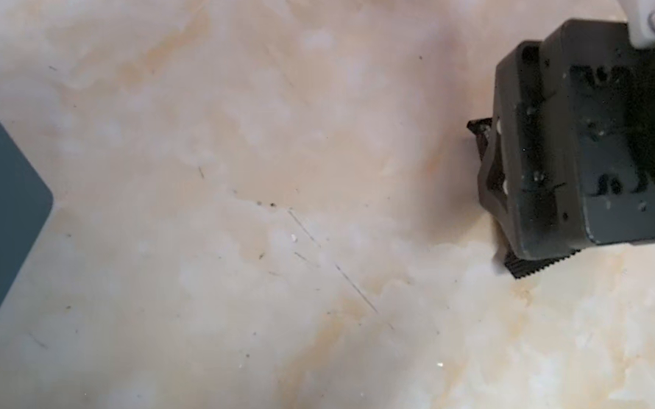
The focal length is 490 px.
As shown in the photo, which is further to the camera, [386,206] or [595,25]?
[386,206]

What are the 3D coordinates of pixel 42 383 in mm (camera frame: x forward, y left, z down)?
(197, 95, 59)

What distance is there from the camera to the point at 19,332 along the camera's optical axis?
0.20m

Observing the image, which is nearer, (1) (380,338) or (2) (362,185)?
(1) (380,338)

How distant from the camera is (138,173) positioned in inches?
9.15

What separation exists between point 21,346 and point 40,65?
0.11 m

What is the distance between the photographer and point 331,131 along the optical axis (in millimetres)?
248

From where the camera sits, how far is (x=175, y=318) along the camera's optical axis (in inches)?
8.19

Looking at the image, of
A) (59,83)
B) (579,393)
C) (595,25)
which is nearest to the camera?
(595,25)

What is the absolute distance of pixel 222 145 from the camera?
0.789ft

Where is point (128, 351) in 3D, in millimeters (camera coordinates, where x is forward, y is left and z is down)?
(202, 70, 51)

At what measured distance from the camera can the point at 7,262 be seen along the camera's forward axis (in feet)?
0.67

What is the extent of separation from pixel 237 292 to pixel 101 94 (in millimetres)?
102

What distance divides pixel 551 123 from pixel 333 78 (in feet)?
0.43

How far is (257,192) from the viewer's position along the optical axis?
0.23 meters

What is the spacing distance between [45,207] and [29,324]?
4.1 centimetres

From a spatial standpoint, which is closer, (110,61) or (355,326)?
(355,326)

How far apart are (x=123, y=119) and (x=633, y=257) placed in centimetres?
25.0

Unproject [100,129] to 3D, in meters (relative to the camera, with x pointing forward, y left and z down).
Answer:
(0.240, 0.090, -0.028)

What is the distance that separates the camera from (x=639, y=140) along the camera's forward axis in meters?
0.14

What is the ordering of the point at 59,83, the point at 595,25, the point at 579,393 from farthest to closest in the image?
the point at 59,83
the point at 579,393
the point at 595,25

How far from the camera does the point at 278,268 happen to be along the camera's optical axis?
0.716ft
